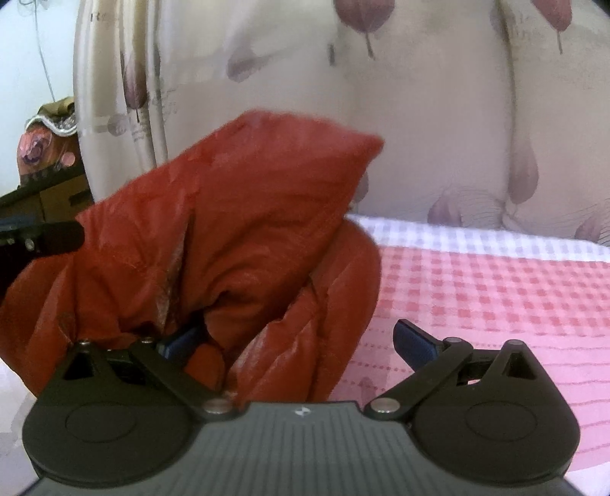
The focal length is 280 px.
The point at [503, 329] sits 21.4 cm from the camera.
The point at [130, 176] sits 71.0 cm from the camera.
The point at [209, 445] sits 4.5 cm from the camera.
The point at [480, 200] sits 35.6 cm from the camera.
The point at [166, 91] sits 49.7 cm from the camera.
